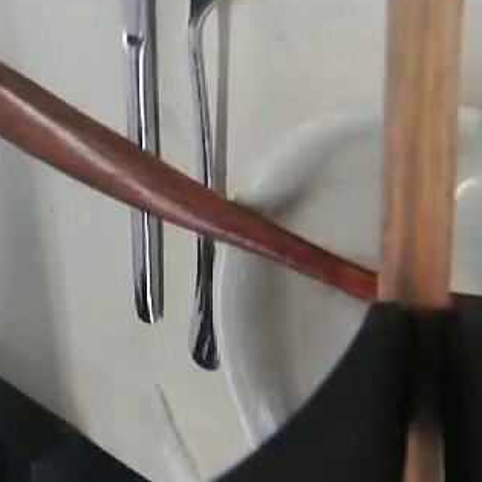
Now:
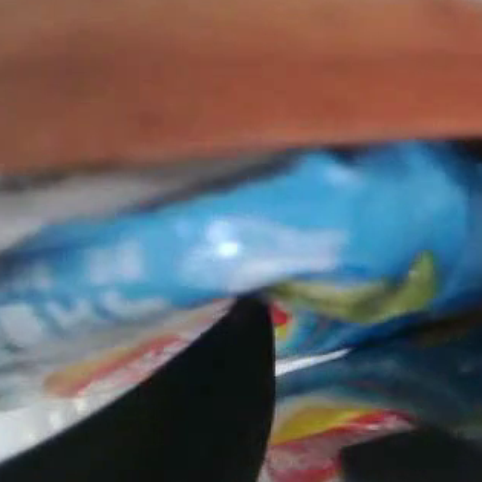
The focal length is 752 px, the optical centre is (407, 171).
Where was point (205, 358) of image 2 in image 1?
on the gripper
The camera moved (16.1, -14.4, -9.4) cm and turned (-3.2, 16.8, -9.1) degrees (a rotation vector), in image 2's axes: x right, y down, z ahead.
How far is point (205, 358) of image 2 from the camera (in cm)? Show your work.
Same point in image 1: it moves with the camera, so can't triangulate
Depth by eye ≈ 9.4 cm
